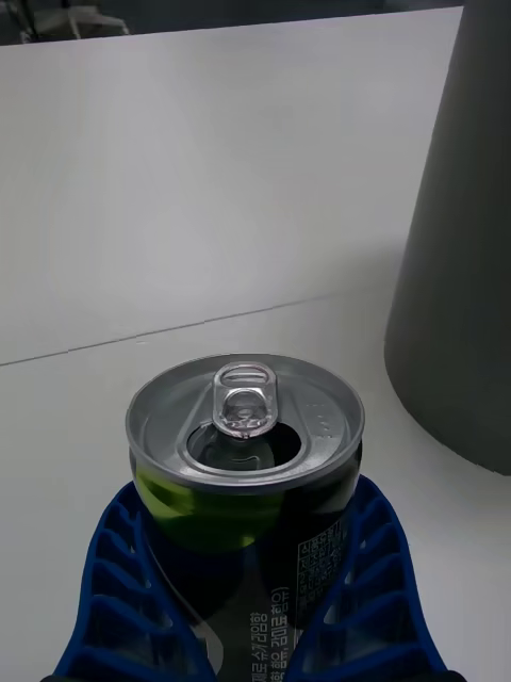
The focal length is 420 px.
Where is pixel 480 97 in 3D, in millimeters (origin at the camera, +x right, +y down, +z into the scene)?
(77, -83, 140)

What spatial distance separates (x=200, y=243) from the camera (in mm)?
352

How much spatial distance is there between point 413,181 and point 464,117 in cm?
27.9

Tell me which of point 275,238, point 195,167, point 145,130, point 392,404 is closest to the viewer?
point 392,404

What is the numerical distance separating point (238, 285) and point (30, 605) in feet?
0.77

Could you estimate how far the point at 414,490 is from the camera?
235 mm

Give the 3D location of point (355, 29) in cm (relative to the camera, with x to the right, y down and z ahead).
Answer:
(15.0, -46.5, 61.4)

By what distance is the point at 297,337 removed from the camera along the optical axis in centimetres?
29.6

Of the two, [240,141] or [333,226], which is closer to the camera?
[333,226]

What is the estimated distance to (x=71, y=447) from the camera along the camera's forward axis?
0.813ft

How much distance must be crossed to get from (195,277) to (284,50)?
43.5 cm

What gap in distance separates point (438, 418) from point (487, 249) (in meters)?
0.11

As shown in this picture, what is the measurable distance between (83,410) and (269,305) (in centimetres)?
14.8

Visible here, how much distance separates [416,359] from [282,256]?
155 millimetres

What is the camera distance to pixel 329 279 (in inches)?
12.96

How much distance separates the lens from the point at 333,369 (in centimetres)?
28.2

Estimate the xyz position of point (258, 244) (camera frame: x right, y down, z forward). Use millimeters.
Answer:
(4, -83, 351)

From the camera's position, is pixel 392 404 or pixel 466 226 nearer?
pixel 466 226

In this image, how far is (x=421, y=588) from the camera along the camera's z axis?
0.21m

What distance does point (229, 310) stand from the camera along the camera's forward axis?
31.0cm

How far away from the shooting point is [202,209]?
0.38m

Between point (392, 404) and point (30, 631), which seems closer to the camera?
point (30, 631)

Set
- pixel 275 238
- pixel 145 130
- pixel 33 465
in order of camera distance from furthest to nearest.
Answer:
pixel 145 130, pixel 275 238, pixel 33 465
